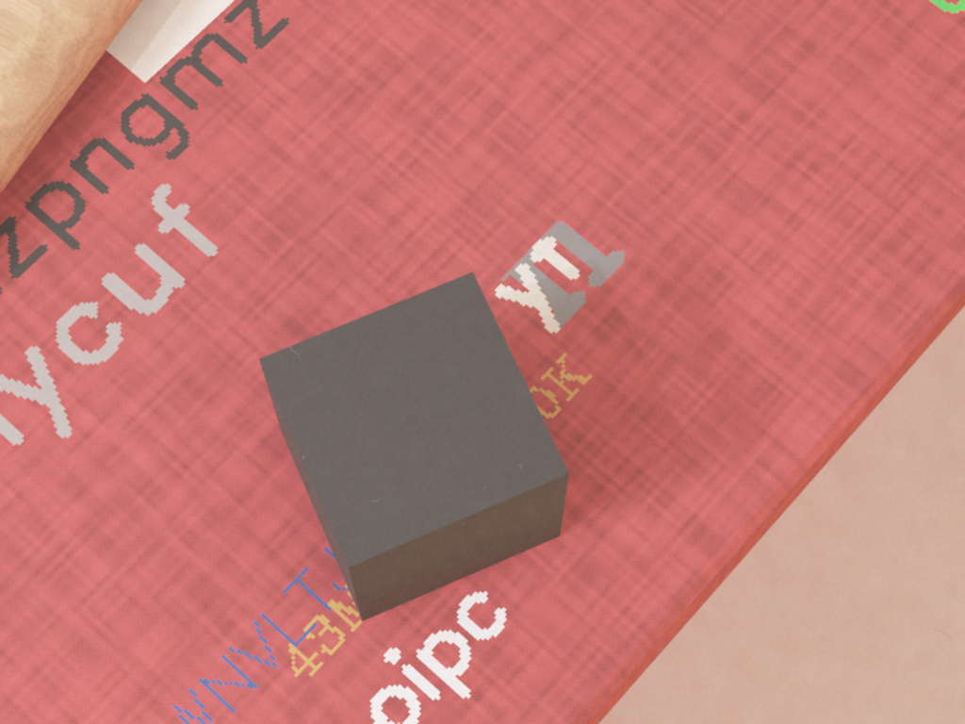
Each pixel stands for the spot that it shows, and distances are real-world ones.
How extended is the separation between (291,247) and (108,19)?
59mm

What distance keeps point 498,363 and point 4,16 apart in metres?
0.125

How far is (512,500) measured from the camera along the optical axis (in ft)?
1.086

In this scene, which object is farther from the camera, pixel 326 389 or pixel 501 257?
pixel 501 257

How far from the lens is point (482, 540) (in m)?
0.347

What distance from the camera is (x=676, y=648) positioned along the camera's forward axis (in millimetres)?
1001

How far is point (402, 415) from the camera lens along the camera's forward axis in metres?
0.334

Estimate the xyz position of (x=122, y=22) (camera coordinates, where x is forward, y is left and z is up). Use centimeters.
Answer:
(39.6, 7.3, 6.9)

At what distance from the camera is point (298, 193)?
15.51 inches

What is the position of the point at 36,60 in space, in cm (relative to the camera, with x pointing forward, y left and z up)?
(37.9, 8.7, 5.9)

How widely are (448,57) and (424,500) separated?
4.54 inches

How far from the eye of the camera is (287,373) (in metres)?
0.337

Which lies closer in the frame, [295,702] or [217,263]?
[295,702]

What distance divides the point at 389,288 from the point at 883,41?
4.60 inches

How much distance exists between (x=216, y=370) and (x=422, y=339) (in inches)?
2.32

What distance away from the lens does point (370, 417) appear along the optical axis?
334 millimetres

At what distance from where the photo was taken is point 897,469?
103.4 centimetres

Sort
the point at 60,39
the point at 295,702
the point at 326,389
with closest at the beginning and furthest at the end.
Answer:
the point at 326,389
the point at 295,702
the point at 60,39

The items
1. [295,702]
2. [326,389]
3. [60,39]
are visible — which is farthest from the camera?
[60,39]

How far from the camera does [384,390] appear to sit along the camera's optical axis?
33.6 cm

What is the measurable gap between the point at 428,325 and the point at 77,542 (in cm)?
8.4

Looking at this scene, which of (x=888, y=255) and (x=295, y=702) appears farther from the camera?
(x=888, y=255)

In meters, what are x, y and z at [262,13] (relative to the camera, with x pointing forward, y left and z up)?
(0.409, 0.046, 0.073)
